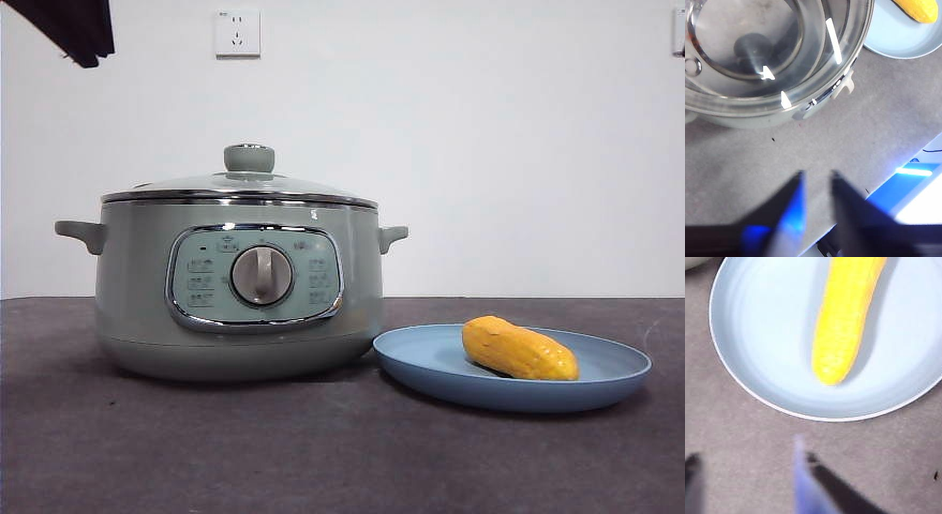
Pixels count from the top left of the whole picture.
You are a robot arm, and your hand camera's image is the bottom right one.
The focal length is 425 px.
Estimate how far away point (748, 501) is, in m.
0.310
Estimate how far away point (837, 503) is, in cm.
9.6
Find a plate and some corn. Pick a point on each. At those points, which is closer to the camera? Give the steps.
Plate: at (763, 314), depth ~ 36.0 cm
Corn: at (849, 304), depth ~ 30.8 cm
Comparison: 30.8 < 36.0
Closer to the camera: corn
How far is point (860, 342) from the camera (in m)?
0.333
